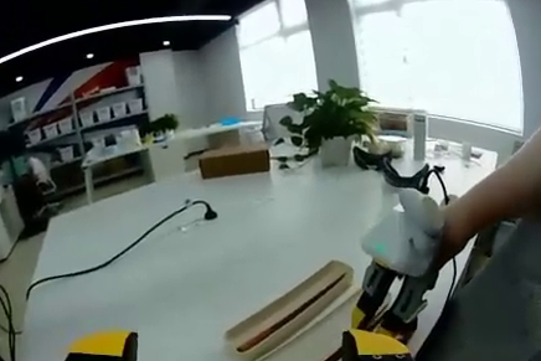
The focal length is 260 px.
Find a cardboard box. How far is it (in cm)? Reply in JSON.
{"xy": [237, 160], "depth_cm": 109.6}
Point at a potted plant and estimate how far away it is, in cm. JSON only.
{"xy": [336, 114], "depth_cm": 99.5}
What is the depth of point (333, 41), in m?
2.552
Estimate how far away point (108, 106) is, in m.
4.728
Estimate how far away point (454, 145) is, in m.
1.337
